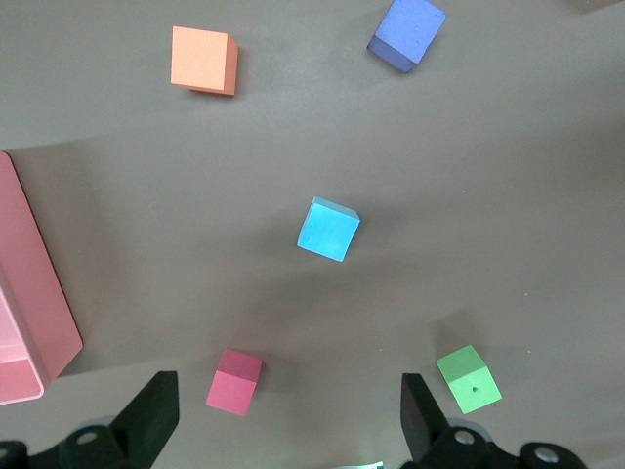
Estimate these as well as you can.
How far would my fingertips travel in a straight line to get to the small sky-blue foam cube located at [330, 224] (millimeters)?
316 millimeters.
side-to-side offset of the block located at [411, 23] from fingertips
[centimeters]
11.5 centimeters to the right.
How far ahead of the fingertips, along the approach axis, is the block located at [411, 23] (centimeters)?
27.3 centimeters.
